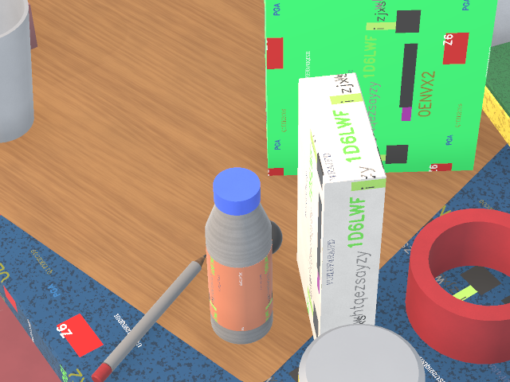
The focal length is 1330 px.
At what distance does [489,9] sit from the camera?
925 millimetres

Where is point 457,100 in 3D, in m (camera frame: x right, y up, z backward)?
(0.149, 0.067, -0.986)

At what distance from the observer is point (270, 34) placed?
93.6 cm

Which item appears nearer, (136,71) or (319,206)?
(319,206)

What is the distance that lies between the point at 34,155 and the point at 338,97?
0.321 metres

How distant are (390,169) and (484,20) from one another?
0.518ft

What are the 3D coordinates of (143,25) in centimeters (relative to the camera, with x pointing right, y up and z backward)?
(-9.8, 14.5, -117.0)

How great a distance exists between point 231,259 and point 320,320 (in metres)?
0.074

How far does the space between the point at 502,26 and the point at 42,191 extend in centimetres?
40.3

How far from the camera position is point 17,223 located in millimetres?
1010

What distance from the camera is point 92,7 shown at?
1189 millimetres

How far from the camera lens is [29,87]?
1.053m

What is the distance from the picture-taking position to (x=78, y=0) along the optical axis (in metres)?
1.196

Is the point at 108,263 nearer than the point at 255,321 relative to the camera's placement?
No

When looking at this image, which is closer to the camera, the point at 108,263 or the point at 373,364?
the point at 373,364

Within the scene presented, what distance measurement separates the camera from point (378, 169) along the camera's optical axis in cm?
79.1

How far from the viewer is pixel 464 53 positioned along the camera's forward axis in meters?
0.953
